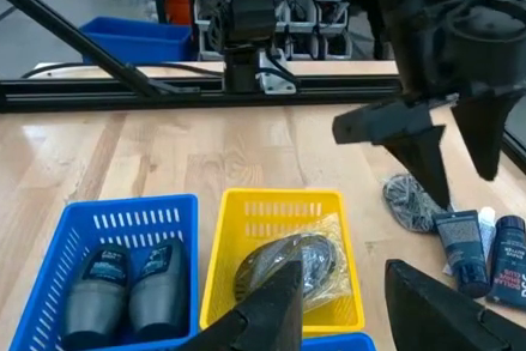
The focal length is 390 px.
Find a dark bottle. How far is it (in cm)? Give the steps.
Position in the image: (94, 309)
Edges: (70, 292), (124, 305)
Span in the image = √((124 − 70)² + (305 − 292)²) = 56 px
True span ≈ 3.9 cm
Depth = focal length × true span / span in the image = 390 × 3.9 / 56 = 27.2 cm
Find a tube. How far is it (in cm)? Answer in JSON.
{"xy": [455, 224], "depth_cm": 40.0}
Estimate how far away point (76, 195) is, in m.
0.434
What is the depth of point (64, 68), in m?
0.660
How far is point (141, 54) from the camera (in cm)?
202.0
